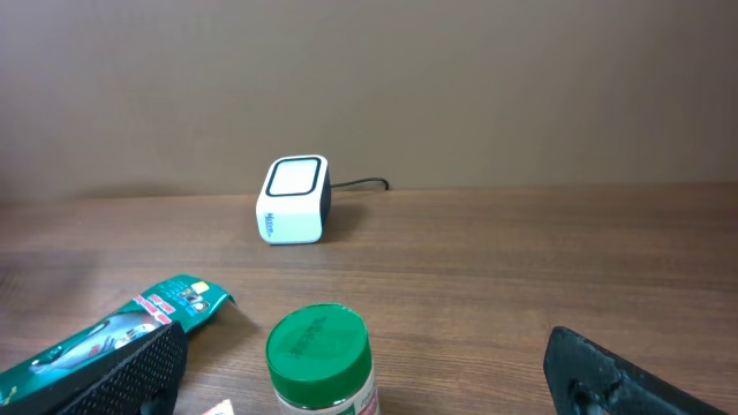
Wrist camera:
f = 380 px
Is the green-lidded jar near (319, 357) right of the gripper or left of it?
left
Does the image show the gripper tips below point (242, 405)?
no
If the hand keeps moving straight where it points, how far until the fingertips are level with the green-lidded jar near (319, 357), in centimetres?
approximately 9.2 centimetres
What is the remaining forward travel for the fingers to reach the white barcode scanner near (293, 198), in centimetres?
approximately 38.8 centimetres
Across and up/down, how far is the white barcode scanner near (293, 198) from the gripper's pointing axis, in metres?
left 0.099 metres / down 0.128 metres
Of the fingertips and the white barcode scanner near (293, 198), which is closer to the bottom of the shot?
the fingertips
